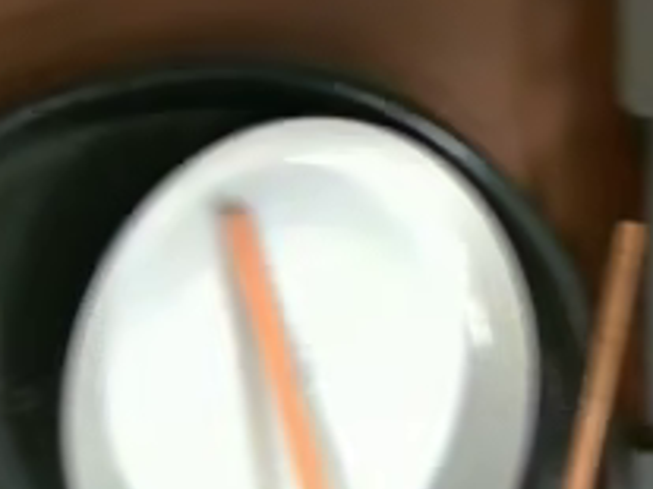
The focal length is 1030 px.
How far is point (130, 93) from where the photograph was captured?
0.31 metres

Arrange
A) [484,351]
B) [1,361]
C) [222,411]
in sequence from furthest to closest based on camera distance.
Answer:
[484,351] > [222,411] > [1,361]

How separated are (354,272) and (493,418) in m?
0.08

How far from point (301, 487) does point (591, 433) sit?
0.14 meters

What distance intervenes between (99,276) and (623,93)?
27.2cm

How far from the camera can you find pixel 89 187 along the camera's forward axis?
1.051ft

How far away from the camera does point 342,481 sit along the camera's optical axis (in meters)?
0.37

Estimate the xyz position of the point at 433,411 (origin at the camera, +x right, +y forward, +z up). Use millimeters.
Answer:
(41, 398, -64)

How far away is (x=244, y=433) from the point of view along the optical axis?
350mm

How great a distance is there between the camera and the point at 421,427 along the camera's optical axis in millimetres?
394

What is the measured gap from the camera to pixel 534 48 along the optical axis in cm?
43.9

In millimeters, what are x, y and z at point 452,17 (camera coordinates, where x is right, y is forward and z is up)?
(50, 414, 91)

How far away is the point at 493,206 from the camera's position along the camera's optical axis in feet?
1.31

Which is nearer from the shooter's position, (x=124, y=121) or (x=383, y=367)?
(x=124, y=121)

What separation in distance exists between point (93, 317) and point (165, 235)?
0.129 ft

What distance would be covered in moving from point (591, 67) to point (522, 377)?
5.83 inches

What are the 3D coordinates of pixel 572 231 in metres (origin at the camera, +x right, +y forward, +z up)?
(0.106, 0.451, 0.006)

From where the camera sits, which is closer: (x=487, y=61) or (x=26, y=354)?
(x=26, y=354)

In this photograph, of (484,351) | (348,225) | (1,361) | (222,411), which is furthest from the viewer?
(484,351)

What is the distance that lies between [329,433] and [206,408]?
0.05 metres

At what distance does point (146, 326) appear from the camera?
0.33 meters

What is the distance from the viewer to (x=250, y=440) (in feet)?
1.15
